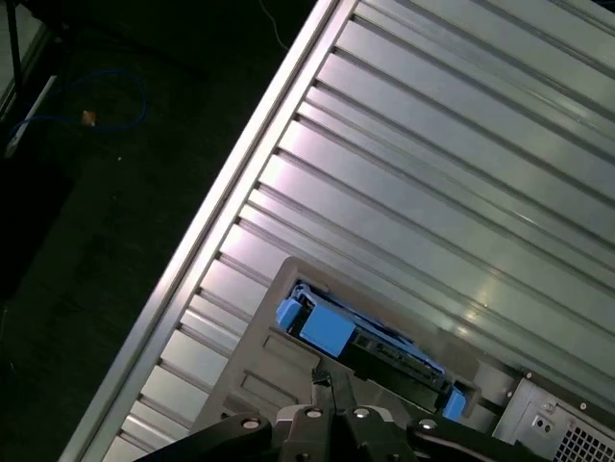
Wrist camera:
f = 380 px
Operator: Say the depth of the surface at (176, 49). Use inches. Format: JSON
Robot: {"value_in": 47.8}
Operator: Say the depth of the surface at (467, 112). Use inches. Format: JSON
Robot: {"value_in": 15.1}
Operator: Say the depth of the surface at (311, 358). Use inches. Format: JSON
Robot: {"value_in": 14.1}
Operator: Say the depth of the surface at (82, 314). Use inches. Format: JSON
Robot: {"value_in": 46.8}
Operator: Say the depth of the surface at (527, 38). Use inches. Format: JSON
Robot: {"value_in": 15.0}
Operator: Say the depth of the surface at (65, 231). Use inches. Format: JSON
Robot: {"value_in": 47.0}
